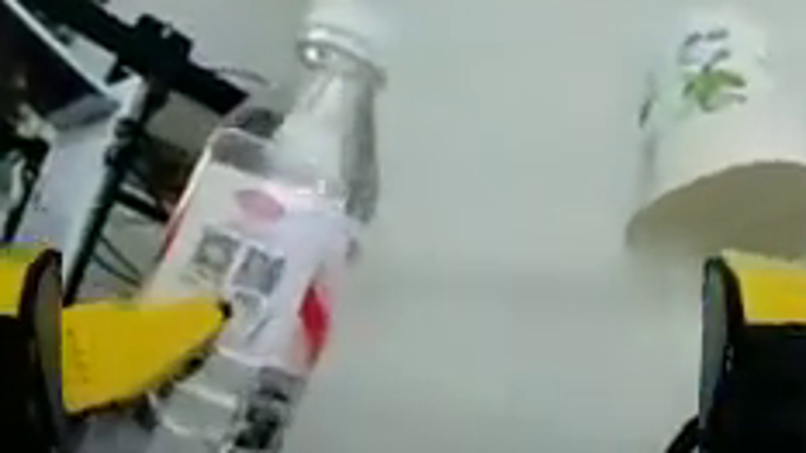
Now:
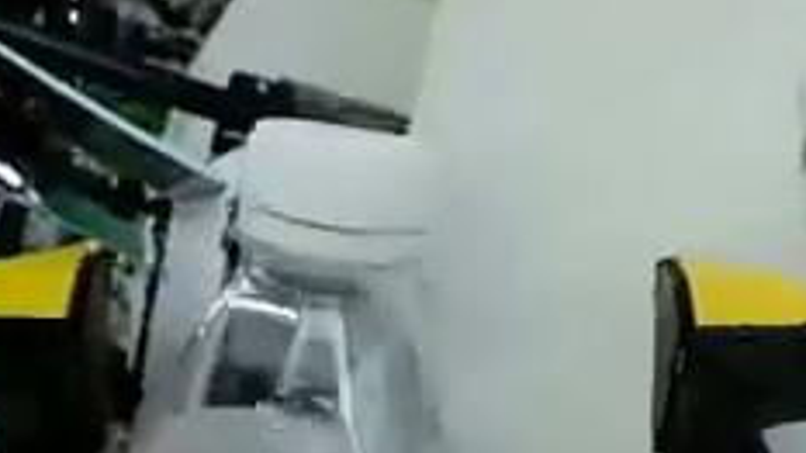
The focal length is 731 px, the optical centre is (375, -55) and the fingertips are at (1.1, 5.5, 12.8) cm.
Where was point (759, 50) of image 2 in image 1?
[623, 50]
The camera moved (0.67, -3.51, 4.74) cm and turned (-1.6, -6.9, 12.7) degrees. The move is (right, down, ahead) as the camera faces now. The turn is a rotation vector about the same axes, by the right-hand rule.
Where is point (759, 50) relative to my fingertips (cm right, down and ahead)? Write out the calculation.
Same point in image 1: (623, 50)
Lens distortion: too large to triangulate
Depth: about 29.2 cm
Right of the camera: about 17.1 cm
Down from the camera: about 4.7 cm
Offset = (right, down, depth) - fingertips = (17.1, 4.7, 29.2) - (1.1, 5.5, 12.8) = (16.0, -0.8, 16.4) cm
If I closed now, would that point be between the fingertips? no
